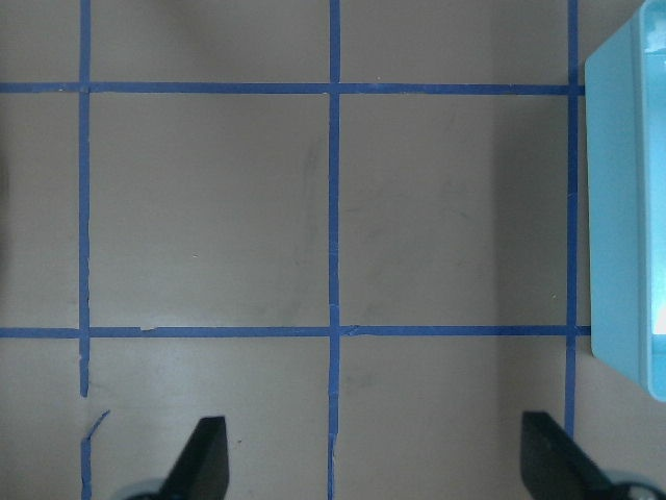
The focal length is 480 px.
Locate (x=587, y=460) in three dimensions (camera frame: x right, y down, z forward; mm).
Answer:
(60, 50, 115)

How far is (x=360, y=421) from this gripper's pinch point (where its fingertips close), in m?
0.347

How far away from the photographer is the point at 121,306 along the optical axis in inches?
18.82

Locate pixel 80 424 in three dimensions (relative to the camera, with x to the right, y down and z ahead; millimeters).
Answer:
(-254, 174, 481)

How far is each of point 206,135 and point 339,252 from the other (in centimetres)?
17.3

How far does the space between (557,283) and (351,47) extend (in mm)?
312

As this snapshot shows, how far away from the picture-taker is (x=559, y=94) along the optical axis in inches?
18.90

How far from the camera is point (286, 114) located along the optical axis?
18.70 inches

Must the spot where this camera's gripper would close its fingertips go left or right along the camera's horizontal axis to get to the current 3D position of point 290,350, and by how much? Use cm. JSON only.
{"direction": "left", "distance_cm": 5.6}

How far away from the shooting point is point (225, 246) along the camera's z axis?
478mm

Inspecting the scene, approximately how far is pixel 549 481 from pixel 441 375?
37.2cm

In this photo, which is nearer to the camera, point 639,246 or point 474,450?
point 639,246

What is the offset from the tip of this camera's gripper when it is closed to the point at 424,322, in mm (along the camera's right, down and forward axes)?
(77, 15, 325)

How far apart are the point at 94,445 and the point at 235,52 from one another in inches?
16.28

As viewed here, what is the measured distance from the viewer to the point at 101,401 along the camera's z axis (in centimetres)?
48.1

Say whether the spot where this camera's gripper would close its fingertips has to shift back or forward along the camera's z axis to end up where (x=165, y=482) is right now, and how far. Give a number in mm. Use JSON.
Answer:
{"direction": "back", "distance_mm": 48}

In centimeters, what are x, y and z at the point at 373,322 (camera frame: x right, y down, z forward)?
(3.8, 7.2, 48.4)

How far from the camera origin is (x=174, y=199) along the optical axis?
475 millimetres

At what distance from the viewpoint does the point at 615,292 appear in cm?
43.9

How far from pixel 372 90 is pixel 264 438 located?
0.362 m

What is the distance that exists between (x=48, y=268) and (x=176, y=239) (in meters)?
0.129

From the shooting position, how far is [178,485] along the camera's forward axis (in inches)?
4.33

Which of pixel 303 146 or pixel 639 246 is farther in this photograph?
pixel 303 146

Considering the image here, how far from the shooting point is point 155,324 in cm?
47.9
